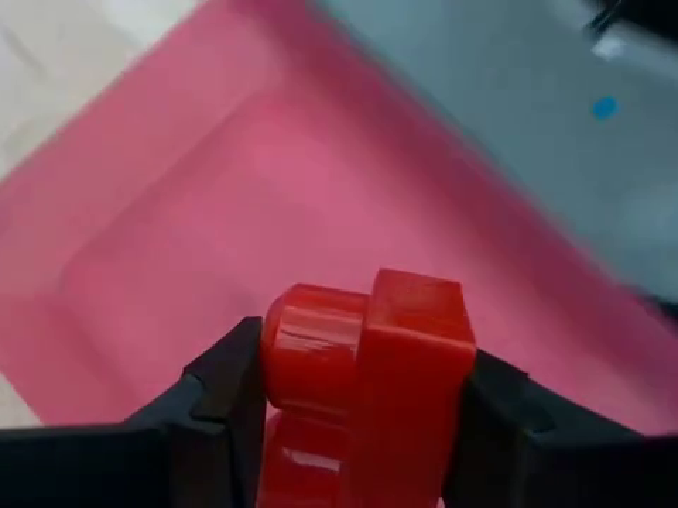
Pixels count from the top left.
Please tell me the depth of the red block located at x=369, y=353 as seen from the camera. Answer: 7.6 centimetres or so.
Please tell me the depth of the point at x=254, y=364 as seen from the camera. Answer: 7.9 centimetres or so.
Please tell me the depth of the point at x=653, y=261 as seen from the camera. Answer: 119.4 centimetres or so.
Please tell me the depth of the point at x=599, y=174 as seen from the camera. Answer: 123.2 centimetres or so.
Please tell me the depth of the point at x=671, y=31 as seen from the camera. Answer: 125.2 centimetres or so.
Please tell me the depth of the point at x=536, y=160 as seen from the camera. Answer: 122.8 centimetres or so.
